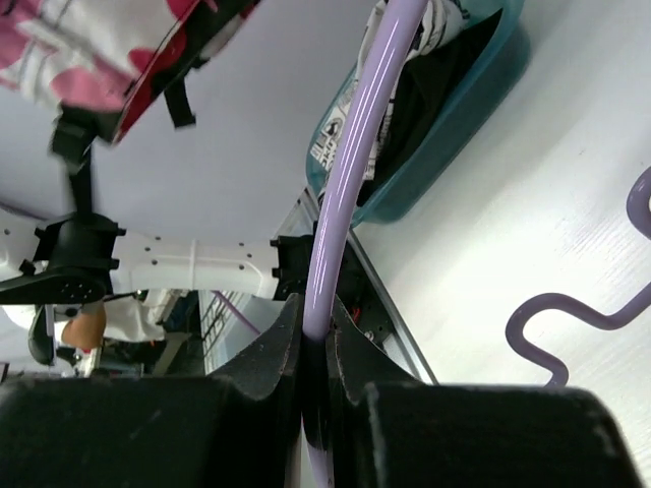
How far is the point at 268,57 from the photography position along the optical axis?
0.645m

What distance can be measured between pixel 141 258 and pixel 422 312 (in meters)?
0.343

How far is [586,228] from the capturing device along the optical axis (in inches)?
14.27

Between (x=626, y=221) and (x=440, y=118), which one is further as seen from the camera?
(x=440, y=118)

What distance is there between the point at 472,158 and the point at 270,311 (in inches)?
20.36

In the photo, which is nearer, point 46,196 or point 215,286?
point 215,286

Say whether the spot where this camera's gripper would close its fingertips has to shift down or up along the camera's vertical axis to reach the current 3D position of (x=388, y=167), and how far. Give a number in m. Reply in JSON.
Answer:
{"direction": "up", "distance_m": 0.114}

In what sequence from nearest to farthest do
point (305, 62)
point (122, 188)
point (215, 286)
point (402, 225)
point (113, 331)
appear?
1. point (215, 286)
2. point (402, 225)
3. point (305, 62)
4. point (122, 188)
5. point (113, 331)

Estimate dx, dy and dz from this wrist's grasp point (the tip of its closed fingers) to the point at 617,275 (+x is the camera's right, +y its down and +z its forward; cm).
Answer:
(25.1, 0.3, 18.3)

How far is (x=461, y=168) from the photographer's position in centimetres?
50.7

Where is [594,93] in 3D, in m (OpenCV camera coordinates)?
(0.266, -0.153, 0.389)

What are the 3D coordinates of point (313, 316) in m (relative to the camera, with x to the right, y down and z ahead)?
(-0.003, 0.018, 0.103)

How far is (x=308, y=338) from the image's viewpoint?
0.102 m

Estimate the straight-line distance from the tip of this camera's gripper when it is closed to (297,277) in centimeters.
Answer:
35.9

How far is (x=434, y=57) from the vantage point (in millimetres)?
409

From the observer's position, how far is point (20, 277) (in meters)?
0.417

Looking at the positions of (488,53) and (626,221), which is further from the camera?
(488,53)

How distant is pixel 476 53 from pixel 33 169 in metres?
0.696

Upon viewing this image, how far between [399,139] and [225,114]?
371 millimetres

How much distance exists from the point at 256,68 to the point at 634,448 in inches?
26.20

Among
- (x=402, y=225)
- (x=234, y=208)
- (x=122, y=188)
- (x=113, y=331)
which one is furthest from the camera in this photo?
(x=113, y=331)

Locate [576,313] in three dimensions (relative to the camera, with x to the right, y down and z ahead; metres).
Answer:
(0.220, 0.058, 0.346)

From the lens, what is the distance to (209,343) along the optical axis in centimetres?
106.9

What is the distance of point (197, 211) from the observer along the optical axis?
79.7 cm

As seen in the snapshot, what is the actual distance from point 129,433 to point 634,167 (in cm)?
43.1

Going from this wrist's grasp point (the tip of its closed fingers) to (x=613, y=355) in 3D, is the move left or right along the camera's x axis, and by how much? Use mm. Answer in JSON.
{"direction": "right", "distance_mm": 238}

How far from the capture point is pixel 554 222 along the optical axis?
1.275ft
